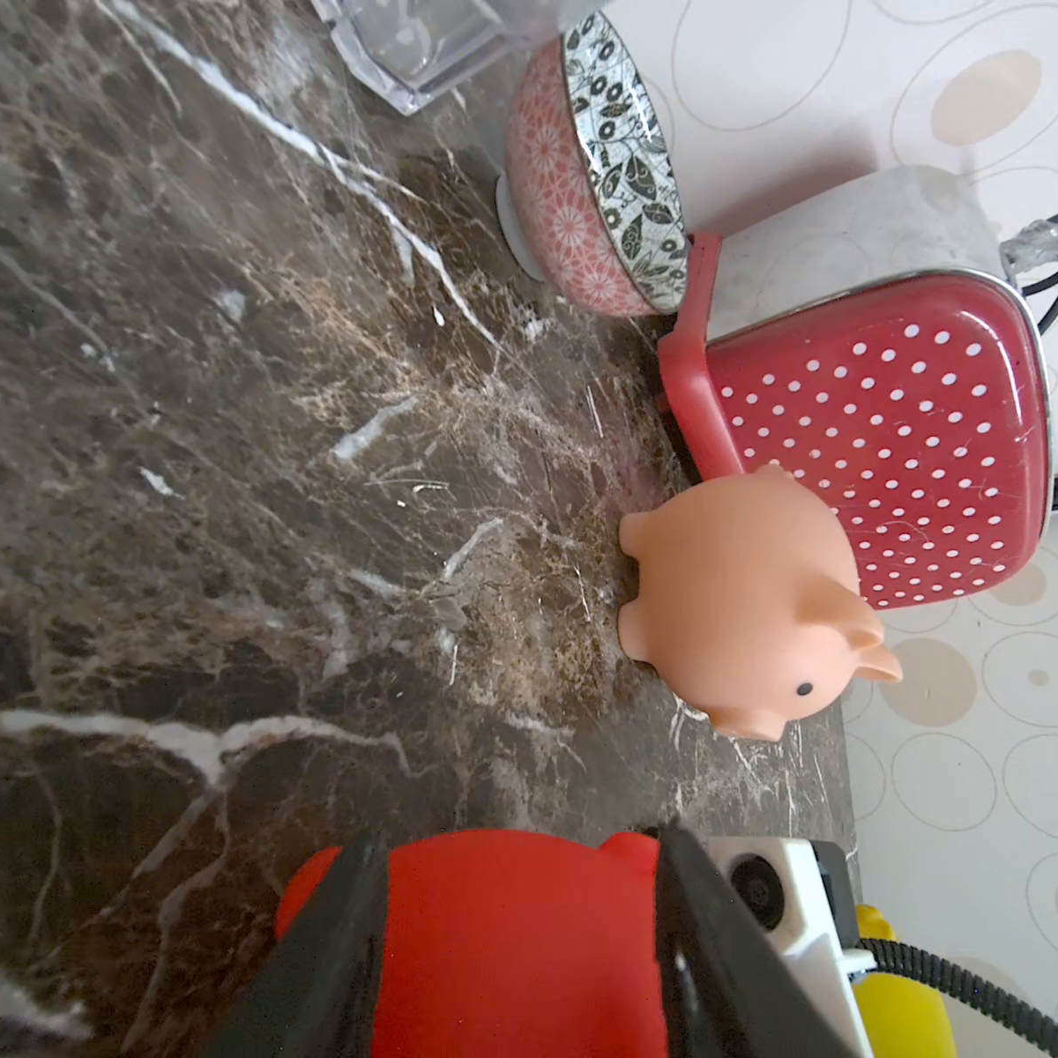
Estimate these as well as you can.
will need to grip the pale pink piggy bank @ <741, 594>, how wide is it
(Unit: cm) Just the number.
11.0
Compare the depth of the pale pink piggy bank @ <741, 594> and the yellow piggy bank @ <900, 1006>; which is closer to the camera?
pale pink piggy bank
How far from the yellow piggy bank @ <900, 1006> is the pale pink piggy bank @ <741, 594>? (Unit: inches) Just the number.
9.0
